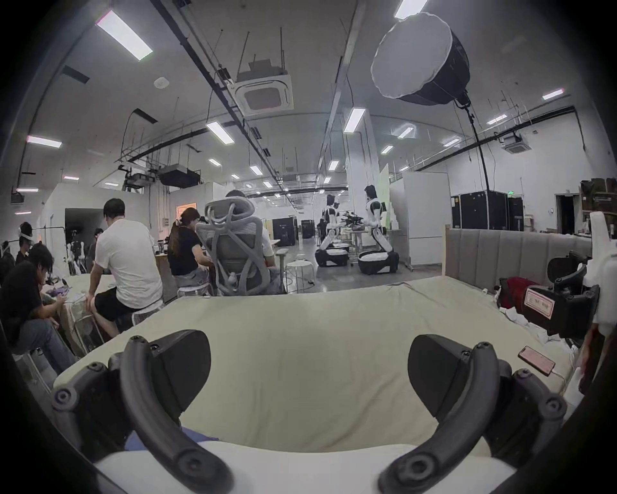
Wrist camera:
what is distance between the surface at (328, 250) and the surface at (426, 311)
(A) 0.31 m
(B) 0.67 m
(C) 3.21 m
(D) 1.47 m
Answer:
(C) 3.21 m
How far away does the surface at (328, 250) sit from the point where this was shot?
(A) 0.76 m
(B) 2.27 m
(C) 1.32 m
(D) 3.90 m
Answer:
(D) 3.90 m
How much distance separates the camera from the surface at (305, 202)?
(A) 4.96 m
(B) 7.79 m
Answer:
(B) 7.79 m
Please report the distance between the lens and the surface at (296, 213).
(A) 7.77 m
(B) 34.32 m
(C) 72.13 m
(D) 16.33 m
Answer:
(A) 7.77 m
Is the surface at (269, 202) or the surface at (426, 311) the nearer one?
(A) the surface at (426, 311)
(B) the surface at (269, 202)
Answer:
(A) the surface at (426, 311)
